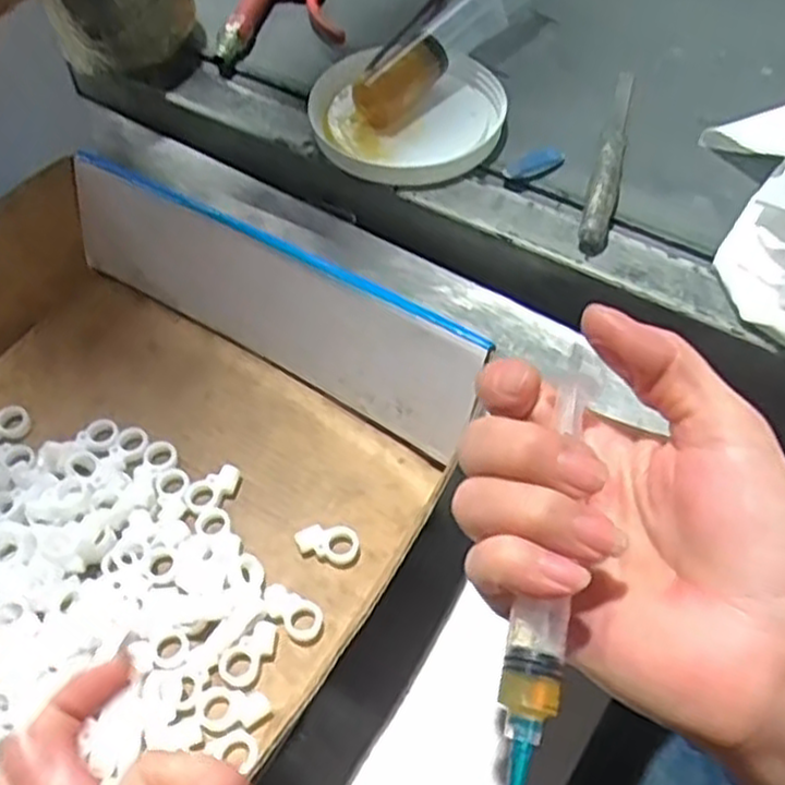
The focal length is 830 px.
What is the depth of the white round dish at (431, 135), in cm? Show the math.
Edges: (307, 112), (508, 112)
True span ≈ 13.1 cm
Apparent span = 508 − 307 = 201 px
Depth = focal length × true span ÷ apparent span = 830 × 13.1 ÷ 201 = 54.1 cm
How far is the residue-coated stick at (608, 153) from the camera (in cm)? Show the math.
Edges: (629, 72), (589, 258)
True span ≈ 11.9 cm
Apparent span = √((629 − 589)² + (258 − 72)²) = 190 px
Depth = focal length × true span ÷ apparent span = 830 × 11.9 ÷ 190 = 52.0 cm
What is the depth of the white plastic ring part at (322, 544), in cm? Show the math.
Edges: (295, 542), (360, 545)
True span ≈ 3.1 cm
Apparent span = √((360 − 295)² + (545 − 542)²) = 65 px
Depth = focal length × true span ÷ apparent span = 830 × 3.1 ÷ 65 = 39.6 cm
